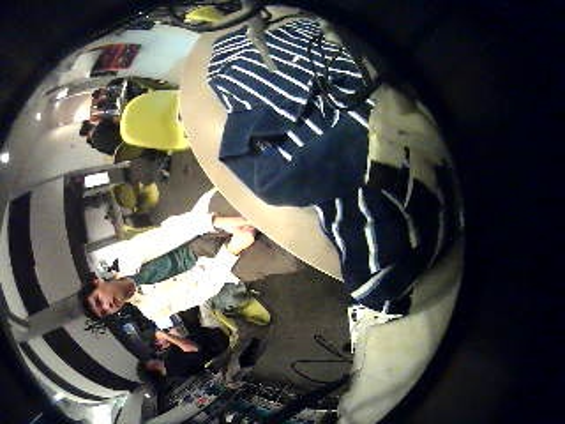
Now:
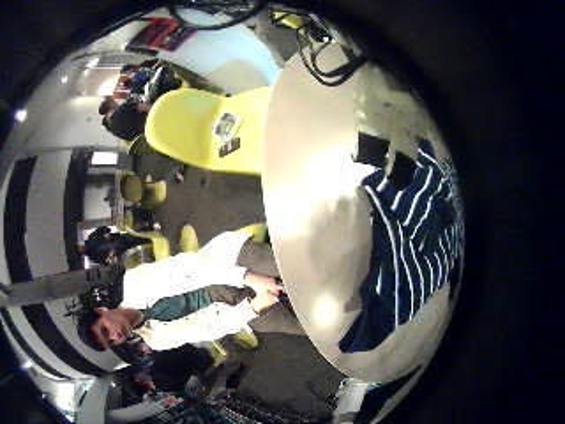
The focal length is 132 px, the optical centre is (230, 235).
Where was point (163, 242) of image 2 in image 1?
hidden
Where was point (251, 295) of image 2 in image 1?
[227, 240]
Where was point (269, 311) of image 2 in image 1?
[249, 253]
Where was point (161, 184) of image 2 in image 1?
[152, 187]
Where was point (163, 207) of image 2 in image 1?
[158, 207]
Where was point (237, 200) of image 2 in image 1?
hidden
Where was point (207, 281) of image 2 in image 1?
[185, 235]
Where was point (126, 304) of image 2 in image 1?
[121, 274]
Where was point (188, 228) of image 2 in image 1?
hidden
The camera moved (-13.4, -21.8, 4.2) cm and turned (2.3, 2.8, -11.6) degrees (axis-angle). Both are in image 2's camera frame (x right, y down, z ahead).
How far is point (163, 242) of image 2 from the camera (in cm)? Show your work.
In image 1: hidden, so can't triangulate
Depth ≈ 135.1 cm
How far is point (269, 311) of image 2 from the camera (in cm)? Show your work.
In image 1: (249, 253)
Lens distortion: too large to triangulate
Depth ≈ 48.9 cm
